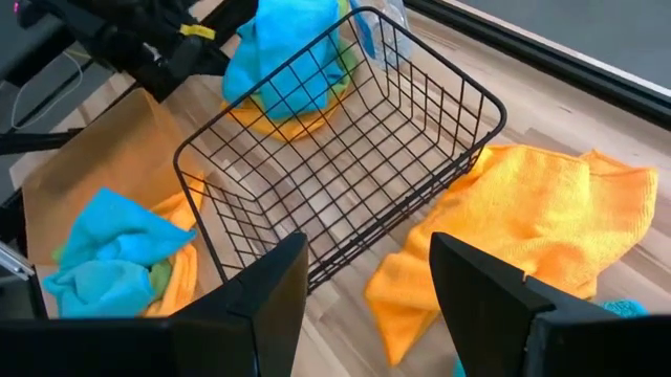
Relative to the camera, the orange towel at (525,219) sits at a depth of 34.4 centimetres.
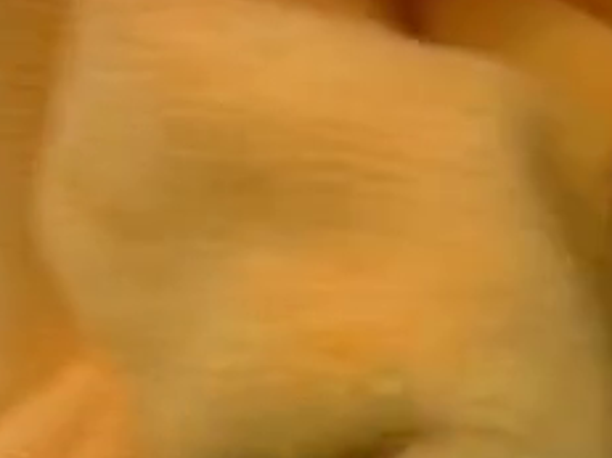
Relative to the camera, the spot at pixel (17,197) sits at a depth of 11.7 centimetres.
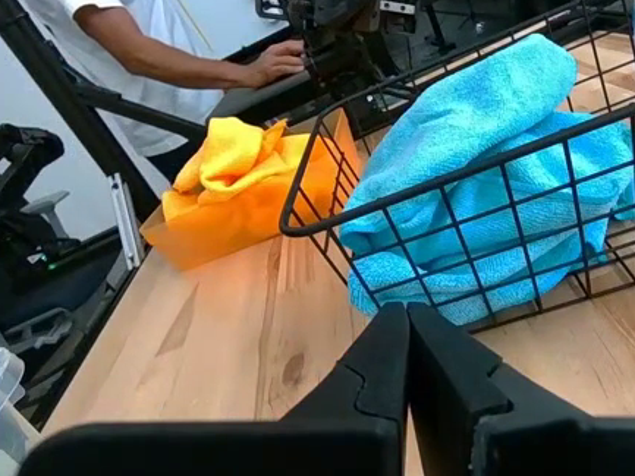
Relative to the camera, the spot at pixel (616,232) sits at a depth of 30.7 centimetres.
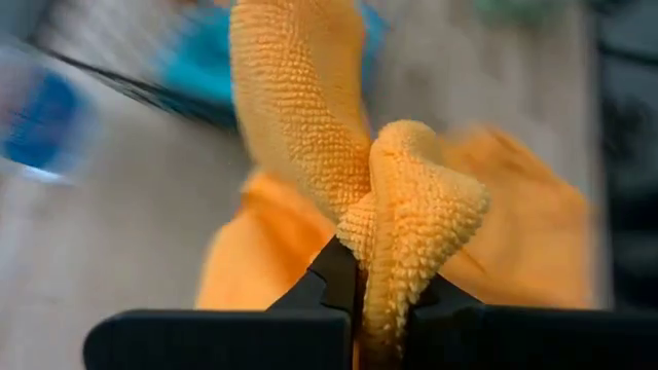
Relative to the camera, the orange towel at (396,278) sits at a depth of 7.1 centimetres.
